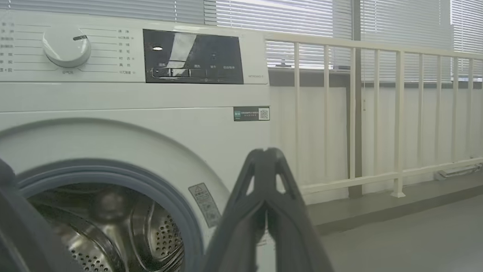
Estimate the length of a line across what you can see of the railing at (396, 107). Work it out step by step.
Real span ~ 83.1 cm
Edges: (395, 194), (398, 47)
Span in pixels = sqrt((398 - 395)**2 + (194 - 47)**2) = 147 px
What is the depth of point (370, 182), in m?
1.530
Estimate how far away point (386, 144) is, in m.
1.566
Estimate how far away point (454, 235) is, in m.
1.283
